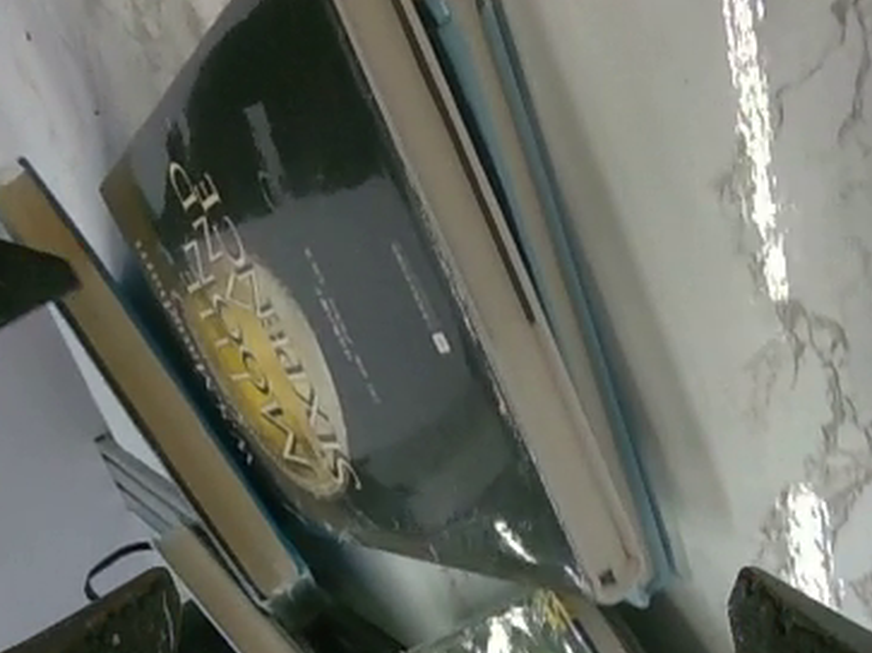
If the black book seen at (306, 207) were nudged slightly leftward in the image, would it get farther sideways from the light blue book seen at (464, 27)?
yes
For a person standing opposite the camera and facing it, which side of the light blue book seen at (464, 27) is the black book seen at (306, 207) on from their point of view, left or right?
right
